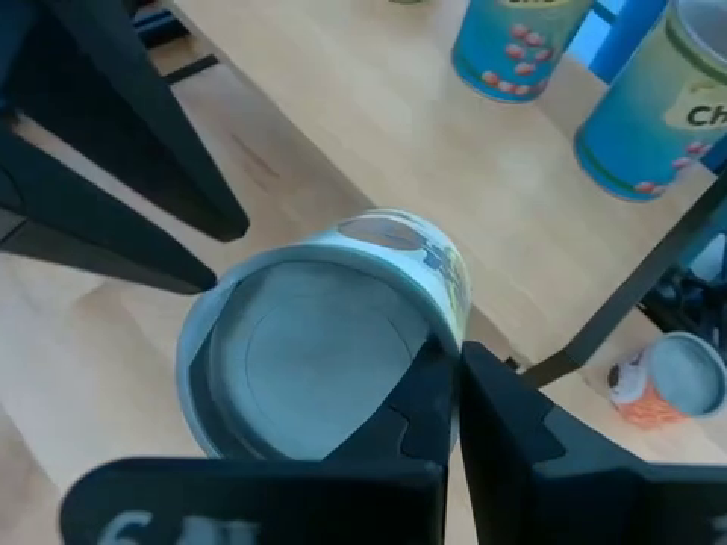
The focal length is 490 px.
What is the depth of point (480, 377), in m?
0.084
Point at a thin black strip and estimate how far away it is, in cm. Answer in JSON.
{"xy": [185, 68], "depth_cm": 46.3}
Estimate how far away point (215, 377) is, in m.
0.116
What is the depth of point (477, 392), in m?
0.081
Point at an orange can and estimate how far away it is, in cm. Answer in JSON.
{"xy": [670, 380], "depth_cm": 35.6}
